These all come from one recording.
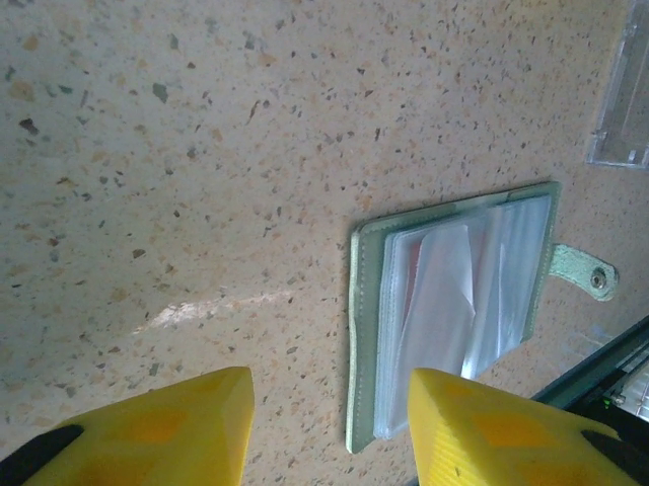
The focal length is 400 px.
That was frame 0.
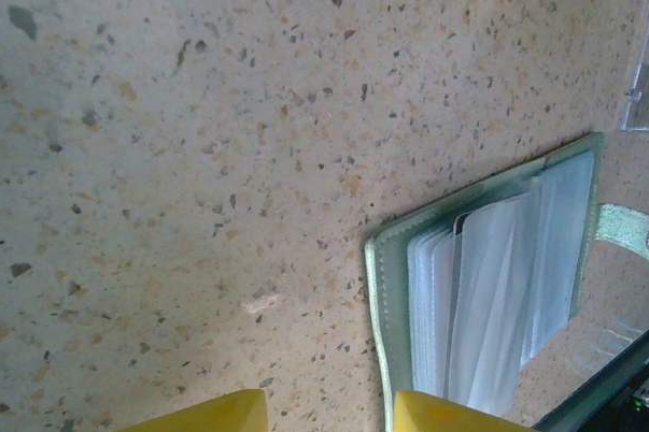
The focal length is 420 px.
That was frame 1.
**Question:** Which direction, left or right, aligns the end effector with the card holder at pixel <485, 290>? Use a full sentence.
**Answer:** To reach the card holder at pixel <485, 290>, the hand has to go right.

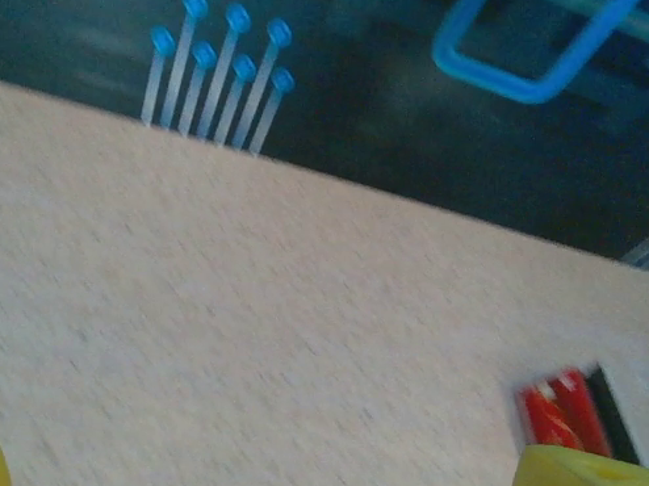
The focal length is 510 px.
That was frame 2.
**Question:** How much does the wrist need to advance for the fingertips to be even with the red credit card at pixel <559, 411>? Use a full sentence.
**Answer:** Projected onto the approach axis, the distance from the fingertips to the red credit card at pixel <559, 411> comes to 24.7 centimeters.

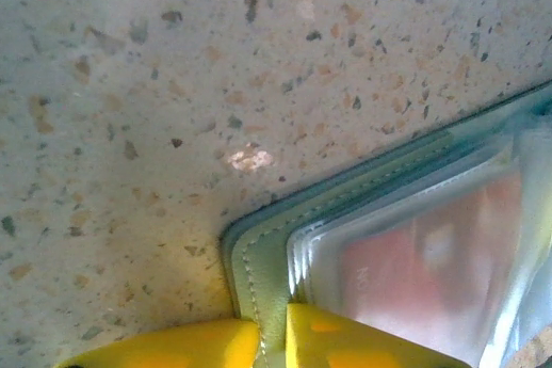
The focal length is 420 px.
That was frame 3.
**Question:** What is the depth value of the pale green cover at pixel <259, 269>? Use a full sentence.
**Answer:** Seen from the camera, the pale green cover at pixel <259, 269> lies at a depth of 7.9 centimeters.

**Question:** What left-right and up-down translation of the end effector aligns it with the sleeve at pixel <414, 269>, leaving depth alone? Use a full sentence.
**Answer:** The gripper is lined up with the sleeve at pixel <414, 269> once it moves 3.5 centimeters to the right and 1.0 centimeters up.

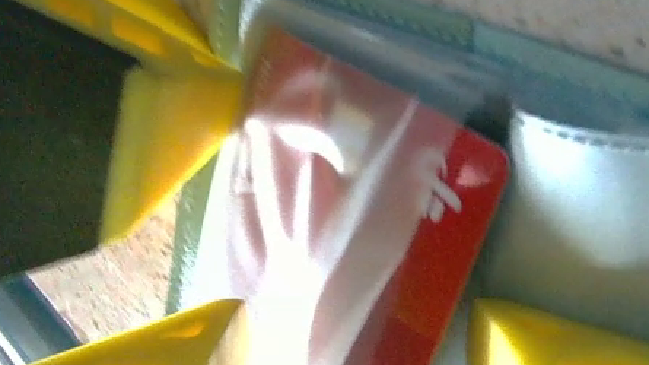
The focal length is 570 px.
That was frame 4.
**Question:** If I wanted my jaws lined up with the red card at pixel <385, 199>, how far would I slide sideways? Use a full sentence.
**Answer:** Seen from the wrist camera, the red card at pixel <385, 199> is offset from the fingertips by 0.4 centimeters to the right.

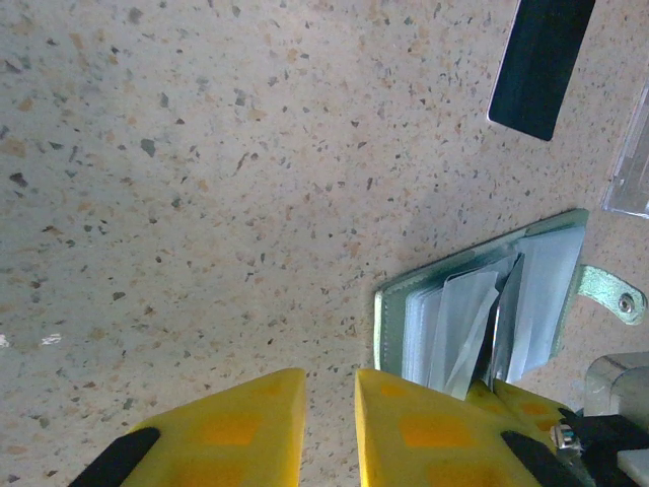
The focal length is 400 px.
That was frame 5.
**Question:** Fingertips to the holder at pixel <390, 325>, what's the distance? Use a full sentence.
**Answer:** The straight-line distance between the gripper tips and the holder at pixel <390, 325> is 7.2 centimeters.

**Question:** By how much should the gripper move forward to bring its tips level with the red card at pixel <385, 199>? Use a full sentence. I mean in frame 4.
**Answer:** The forward offset of the red card at pixel <385, 199> from the gripper's fingertips along the tool axis is 0.8 centimeters.

